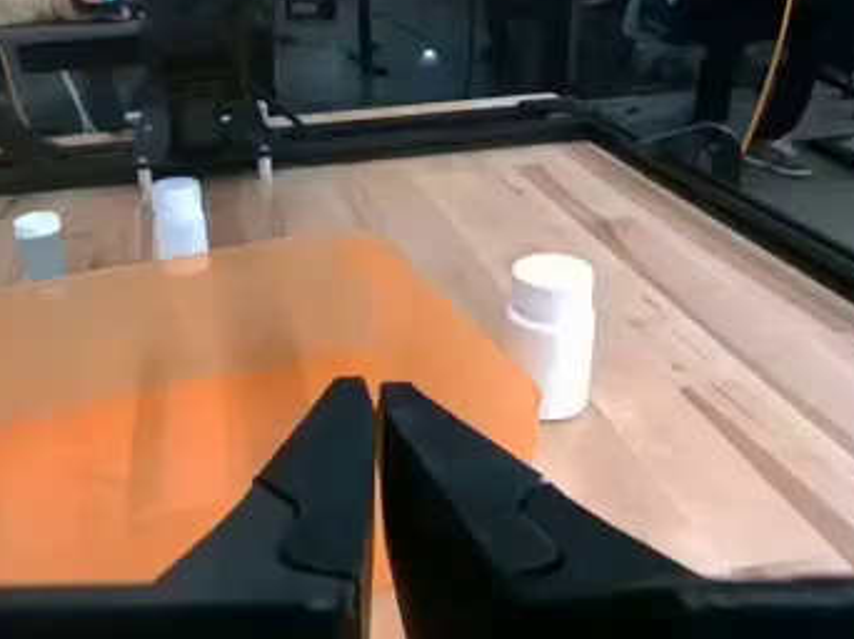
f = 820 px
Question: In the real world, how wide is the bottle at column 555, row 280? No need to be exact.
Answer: 0.04 m

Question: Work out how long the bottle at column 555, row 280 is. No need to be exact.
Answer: 0.08 m

